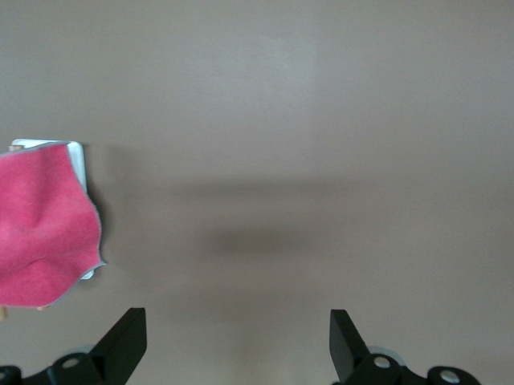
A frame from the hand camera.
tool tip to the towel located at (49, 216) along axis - 268 mm
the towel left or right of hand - Left
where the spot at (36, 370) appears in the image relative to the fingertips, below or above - Below
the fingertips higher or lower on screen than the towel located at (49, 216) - Lower
